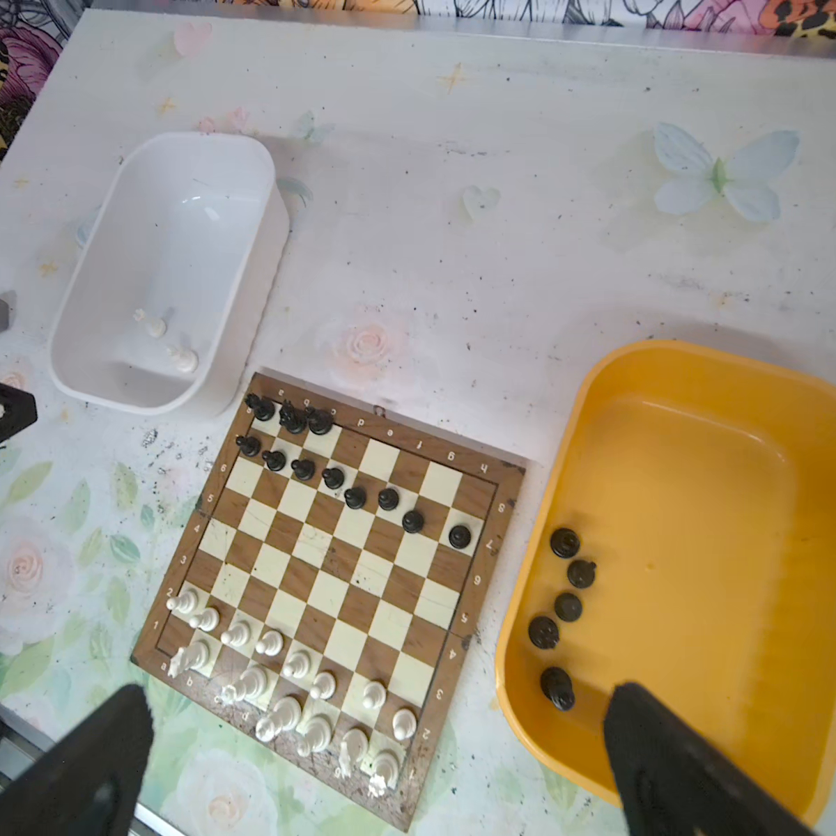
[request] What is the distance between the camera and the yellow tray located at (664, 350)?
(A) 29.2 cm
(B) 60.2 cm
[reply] A
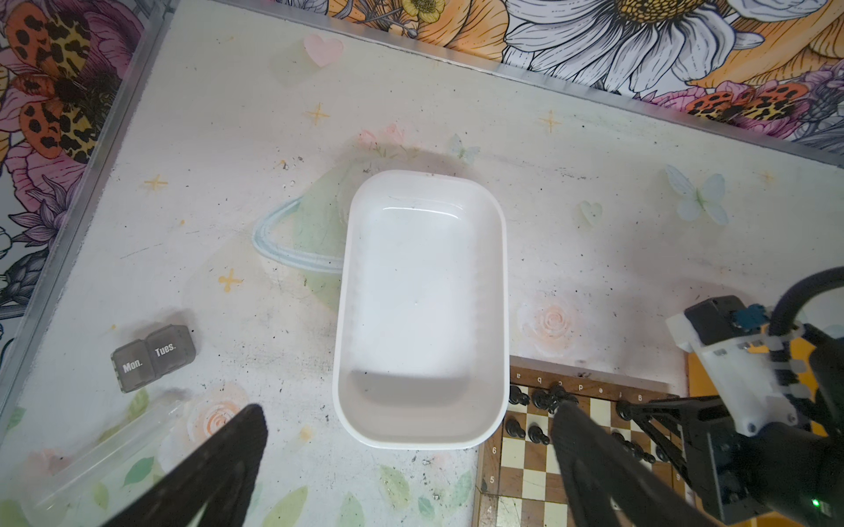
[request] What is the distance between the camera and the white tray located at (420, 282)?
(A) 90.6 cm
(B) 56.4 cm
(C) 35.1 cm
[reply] C
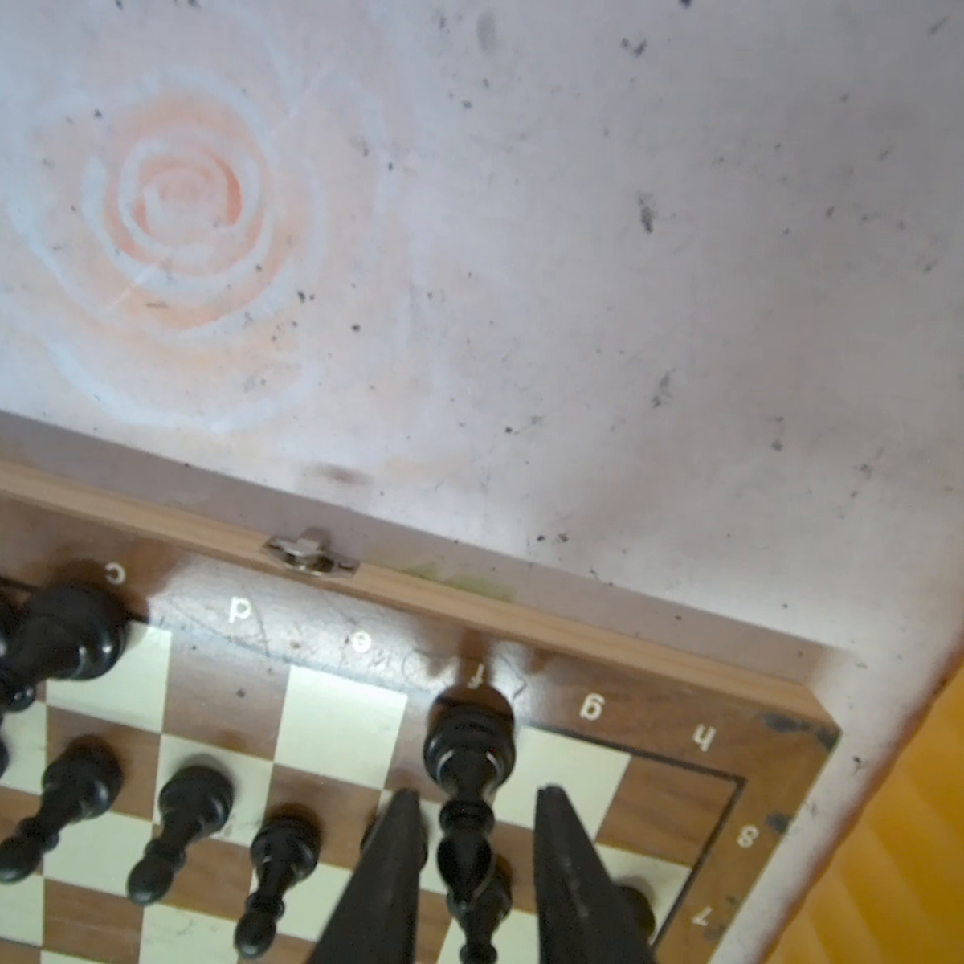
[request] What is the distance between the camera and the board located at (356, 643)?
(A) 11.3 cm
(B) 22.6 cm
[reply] A
